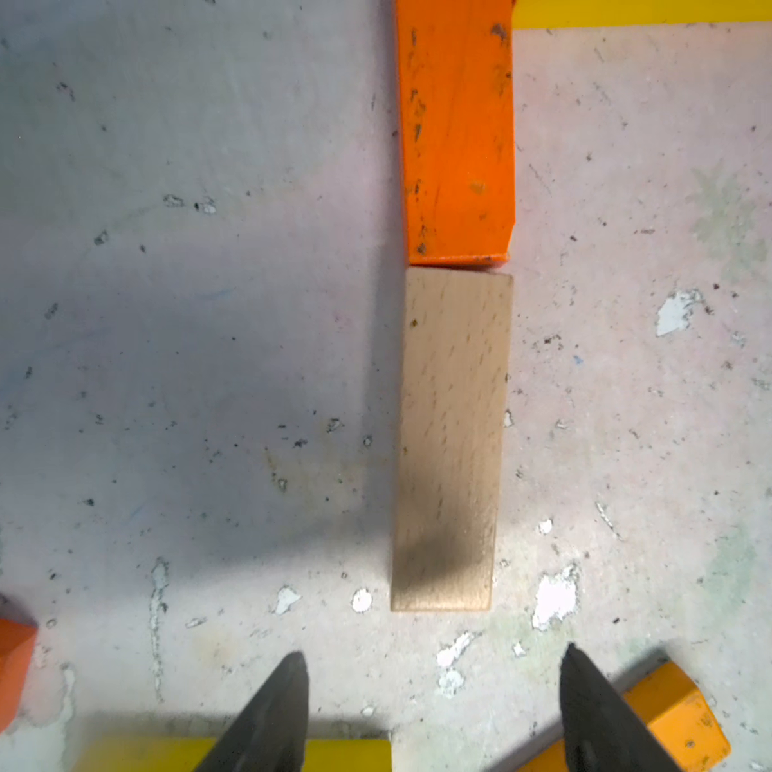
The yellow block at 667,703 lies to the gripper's right.
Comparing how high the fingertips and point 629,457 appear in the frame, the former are lower.
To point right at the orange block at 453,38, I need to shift 0 in right and 5 in up.
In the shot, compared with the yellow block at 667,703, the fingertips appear higher.
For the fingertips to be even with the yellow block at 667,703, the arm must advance 1 in.
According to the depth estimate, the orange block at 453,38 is 4 in from the camera.
